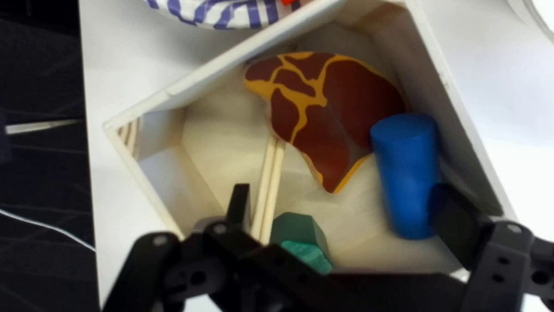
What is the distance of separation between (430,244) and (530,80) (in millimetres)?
114

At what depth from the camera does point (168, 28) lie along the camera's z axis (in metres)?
0.190

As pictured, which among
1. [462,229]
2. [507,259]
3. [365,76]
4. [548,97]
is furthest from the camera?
[548,97]

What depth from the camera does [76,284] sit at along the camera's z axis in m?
0.974

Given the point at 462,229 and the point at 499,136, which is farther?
the point at 499,136

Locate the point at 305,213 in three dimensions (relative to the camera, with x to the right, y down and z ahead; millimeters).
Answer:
(18, 35, 204)

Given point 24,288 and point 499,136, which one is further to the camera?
point 24,288

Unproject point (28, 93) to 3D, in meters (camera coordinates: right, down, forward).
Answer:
(-0.677, -0.169, 0.912)

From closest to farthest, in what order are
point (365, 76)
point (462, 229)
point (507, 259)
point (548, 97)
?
point (507, 259)
point (462, 229)
point (365, 76)
point (548, 97)

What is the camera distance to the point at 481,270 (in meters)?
0.088

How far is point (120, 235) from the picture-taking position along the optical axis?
21.4 cm

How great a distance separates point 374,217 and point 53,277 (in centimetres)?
109.3

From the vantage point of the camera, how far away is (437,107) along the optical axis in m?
0.146

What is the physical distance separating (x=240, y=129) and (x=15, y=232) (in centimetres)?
106.0

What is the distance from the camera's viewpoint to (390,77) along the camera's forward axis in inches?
7.13

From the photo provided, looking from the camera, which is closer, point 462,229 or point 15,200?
point 462,229

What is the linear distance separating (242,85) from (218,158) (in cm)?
4.6

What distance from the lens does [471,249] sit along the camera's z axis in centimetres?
12.8

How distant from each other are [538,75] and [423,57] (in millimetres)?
109

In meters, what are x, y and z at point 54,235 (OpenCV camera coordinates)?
(-0.628, 0.224, 0.944)

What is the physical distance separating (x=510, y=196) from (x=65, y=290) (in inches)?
45.20

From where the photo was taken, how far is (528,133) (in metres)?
0.198

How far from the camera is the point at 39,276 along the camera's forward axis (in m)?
0.973
